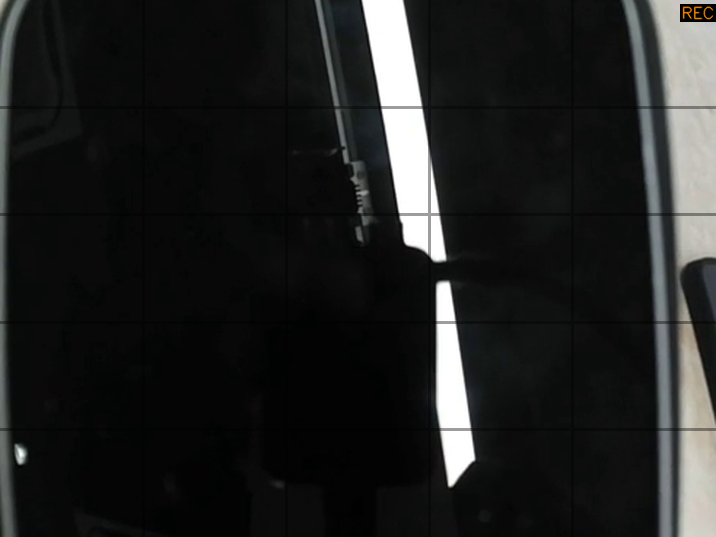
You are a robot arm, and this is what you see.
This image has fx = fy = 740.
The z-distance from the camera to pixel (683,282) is 37 cm.
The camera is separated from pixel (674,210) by 39 cm.
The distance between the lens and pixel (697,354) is 36 cm.
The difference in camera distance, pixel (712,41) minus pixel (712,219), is 11 cm.
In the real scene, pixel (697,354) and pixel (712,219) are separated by 10 cm, point to point.
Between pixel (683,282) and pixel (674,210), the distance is 5 cm.
